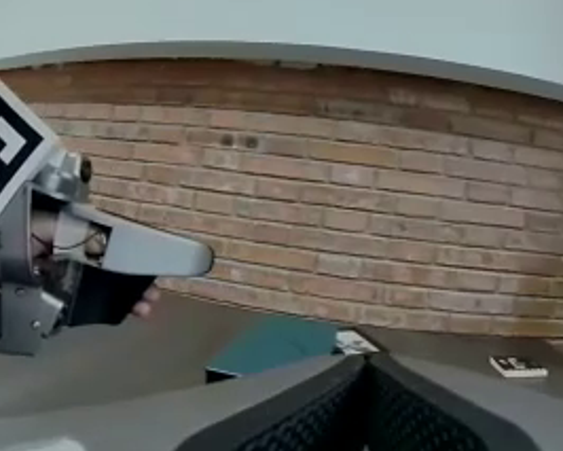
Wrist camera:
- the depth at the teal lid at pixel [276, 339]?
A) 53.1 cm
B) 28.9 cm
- A)
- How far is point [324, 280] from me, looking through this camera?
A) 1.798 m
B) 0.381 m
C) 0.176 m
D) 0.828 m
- D)
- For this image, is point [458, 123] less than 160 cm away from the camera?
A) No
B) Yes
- B)
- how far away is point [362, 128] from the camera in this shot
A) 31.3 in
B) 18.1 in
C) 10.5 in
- A)
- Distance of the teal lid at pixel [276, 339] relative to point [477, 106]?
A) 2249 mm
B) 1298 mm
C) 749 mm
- C)
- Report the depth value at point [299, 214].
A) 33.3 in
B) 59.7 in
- A)
